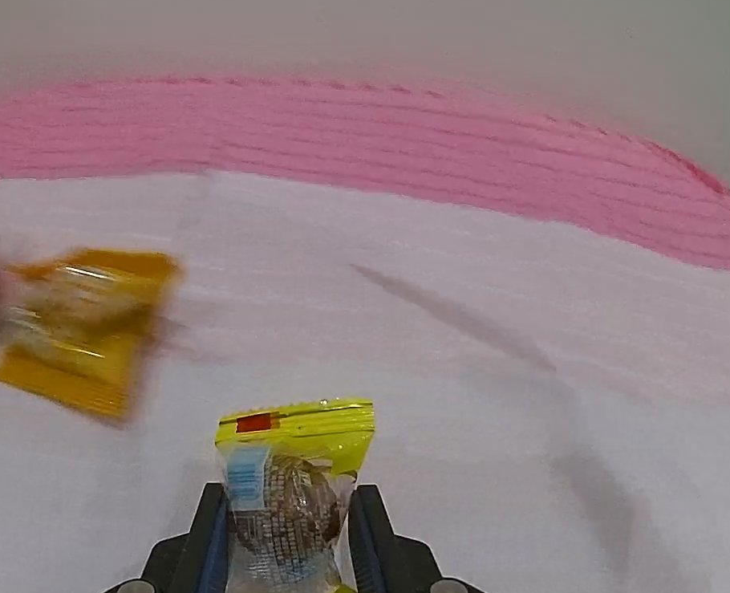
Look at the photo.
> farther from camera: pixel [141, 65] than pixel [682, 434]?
Yes.
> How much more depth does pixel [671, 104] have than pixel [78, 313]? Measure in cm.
22.2 centimeters.
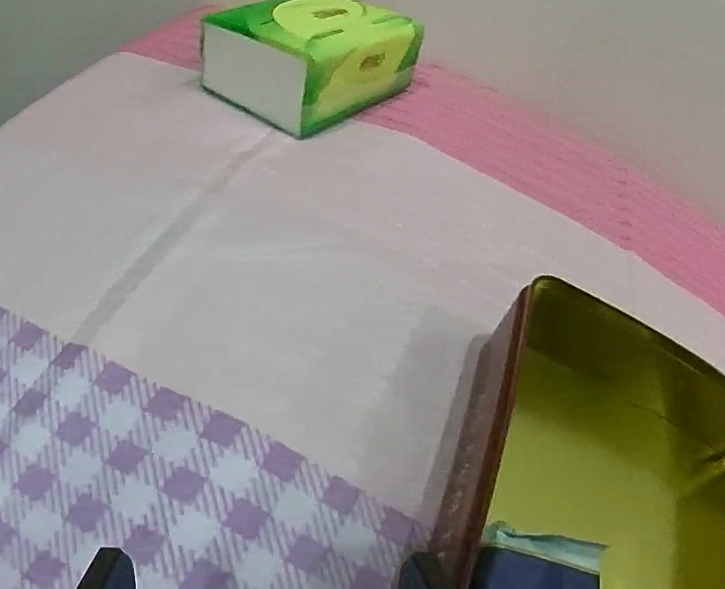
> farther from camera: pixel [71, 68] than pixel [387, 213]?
Yes.
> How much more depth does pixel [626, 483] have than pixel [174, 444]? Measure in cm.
4.2 centimeters.
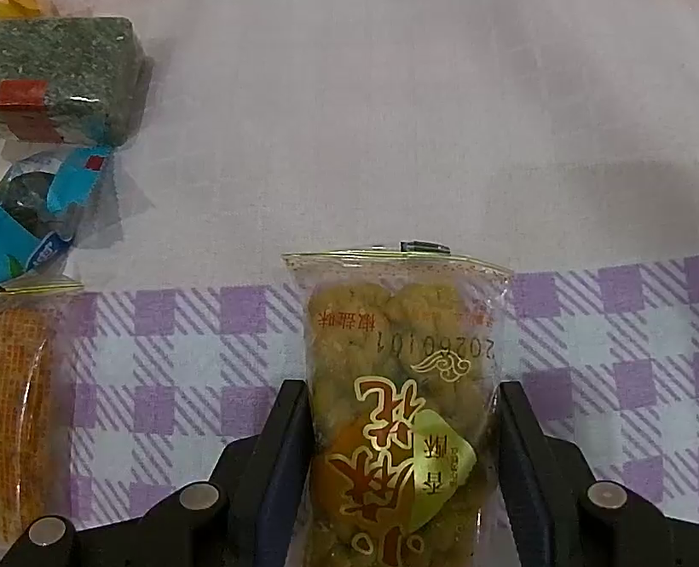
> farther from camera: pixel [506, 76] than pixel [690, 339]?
Yes.
